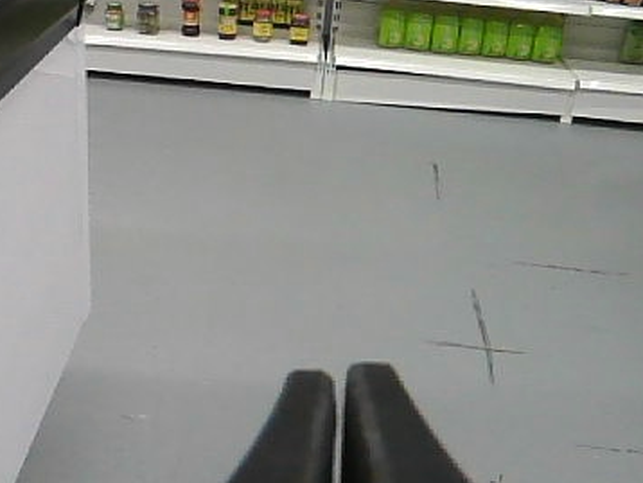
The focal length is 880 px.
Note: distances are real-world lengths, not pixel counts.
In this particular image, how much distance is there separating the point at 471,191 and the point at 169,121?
990mm

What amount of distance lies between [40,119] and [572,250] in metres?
1.646

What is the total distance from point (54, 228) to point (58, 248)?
3.1 centimetres

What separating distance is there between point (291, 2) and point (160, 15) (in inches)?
19.79

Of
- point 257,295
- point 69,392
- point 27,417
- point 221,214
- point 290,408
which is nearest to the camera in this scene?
point 290,408

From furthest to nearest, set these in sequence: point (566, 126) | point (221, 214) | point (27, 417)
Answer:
1. point (566, 126)
2. point (221, 214)
3. point (27, 417)

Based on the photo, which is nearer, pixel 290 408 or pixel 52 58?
pixel 290 408

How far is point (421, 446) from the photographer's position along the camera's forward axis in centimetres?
9.5

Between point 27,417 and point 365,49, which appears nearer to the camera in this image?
point 27,417

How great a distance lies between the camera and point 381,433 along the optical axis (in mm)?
98

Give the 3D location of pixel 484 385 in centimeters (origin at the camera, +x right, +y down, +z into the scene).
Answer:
(31.1, 27.5, 171.1)

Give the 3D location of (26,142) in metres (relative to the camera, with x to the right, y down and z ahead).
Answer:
(-0.284, -0.095, 0.863)

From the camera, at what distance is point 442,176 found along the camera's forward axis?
8.606ft

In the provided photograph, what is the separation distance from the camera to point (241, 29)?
129.13 inches

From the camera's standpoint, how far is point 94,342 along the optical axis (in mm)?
1717

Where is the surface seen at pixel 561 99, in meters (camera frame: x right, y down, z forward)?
(0.861, -0.510, 3.163)

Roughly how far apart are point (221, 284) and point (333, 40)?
159.9 centimetres

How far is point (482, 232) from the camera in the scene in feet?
7.588

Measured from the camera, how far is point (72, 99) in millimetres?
1036

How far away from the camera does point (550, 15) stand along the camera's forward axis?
321.4 centimetres

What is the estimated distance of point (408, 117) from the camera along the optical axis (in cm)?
307.0

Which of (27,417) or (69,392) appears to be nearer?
(27,417)

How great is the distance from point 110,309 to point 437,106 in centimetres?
173.2
